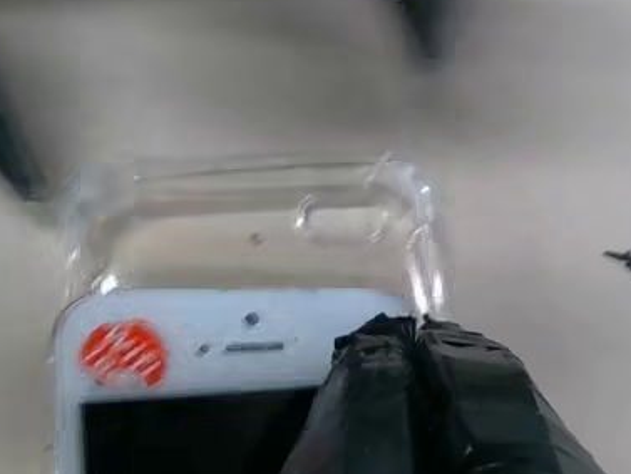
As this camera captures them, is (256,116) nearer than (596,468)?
No

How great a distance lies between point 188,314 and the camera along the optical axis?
91 mm

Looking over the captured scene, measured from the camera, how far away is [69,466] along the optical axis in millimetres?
82

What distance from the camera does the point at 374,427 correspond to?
0.213 feet

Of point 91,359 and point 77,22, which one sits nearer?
point 91,359

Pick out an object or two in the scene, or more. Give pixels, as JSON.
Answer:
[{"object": "clear plastic phone case", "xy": [253, 223]}, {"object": "white smartphone", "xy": [181, 448]}]

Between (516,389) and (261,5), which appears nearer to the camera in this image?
(516,389)

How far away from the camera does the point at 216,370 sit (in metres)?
0.090

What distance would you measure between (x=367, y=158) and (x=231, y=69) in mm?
29

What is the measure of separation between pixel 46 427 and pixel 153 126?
51 mm

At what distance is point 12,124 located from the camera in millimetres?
106

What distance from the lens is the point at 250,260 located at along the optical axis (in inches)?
4.24

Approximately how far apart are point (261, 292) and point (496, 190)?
0.165 feet

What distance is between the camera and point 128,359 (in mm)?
87

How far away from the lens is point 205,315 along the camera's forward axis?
92 mm

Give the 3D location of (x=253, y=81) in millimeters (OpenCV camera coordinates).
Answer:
(-11, -27, 120)

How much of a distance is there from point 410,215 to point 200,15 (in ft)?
0.174

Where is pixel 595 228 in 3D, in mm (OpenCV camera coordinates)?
(52, -2, 121)
